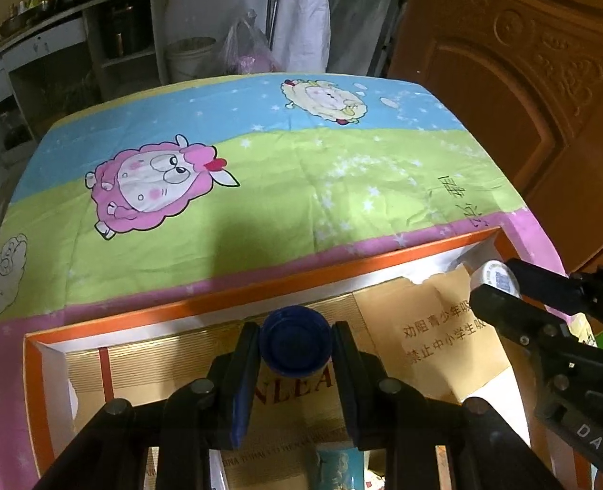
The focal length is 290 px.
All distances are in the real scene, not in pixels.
- direct distance the spot at (376, 47)–the spot at (322, 58): 306 millimetres
- direct distance the spot at (350, 316)–the spot at (411, 18): 947 millimetres
- direct distance the spot at (463, 422)–the spot at (380, 265): 99 millimetres
- the spot at (463, 422)-the spot at (322, 58) closer to camera: the spot at (463, 422)
- distance camera to the spot at (380, 265): 151 millimetres
- camera-to-spot at (350, 316) distance: 157 millimetres
- proximity winner the spot at (379, 388) vs the spot at (411, 18): the spot at (379, 388)
